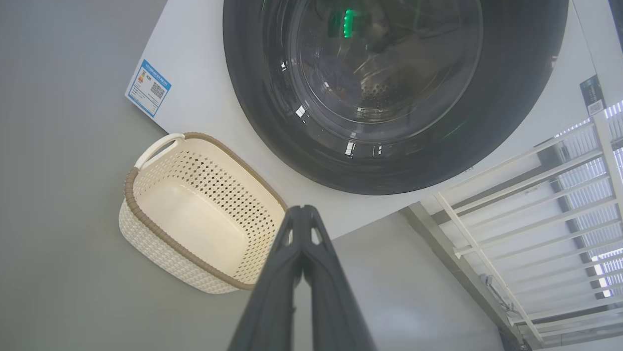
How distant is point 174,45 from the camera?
40.8 centimetres

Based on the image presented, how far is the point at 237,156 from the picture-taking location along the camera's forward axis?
49.5 centimetres

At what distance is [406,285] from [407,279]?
0.044 m

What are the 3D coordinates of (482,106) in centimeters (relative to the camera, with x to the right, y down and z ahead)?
(25.2, -10.1, 35.1)

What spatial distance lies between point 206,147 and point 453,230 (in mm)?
1749

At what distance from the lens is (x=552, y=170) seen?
1.250m

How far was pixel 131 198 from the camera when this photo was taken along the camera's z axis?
31.8 centimetres

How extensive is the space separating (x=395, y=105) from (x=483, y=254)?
167.0 cm

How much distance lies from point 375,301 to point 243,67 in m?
0.832

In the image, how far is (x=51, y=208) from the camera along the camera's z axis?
1.127 ft

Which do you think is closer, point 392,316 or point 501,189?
point 392,316

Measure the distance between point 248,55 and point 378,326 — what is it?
85.8cm

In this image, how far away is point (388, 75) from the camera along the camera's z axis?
40.2 cm

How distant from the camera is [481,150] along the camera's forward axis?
0.374 metres

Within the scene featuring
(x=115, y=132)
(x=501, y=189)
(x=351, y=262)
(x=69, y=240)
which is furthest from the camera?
(x=501, y=189)

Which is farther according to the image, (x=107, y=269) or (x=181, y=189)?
(x=181, y=189)

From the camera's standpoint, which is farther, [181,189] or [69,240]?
[181,189]

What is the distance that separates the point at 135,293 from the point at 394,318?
2.747ft

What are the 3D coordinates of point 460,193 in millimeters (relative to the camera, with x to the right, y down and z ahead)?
(911, 111, 1485)

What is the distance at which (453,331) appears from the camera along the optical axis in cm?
121.9

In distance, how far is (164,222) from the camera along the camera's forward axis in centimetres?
45.6

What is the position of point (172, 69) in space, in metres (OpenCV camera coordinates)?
(-0.257, -0.195, 0.435)

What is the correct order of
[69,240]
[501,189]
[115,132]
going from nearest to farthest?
[69,240] → [115,132] → [501,189]
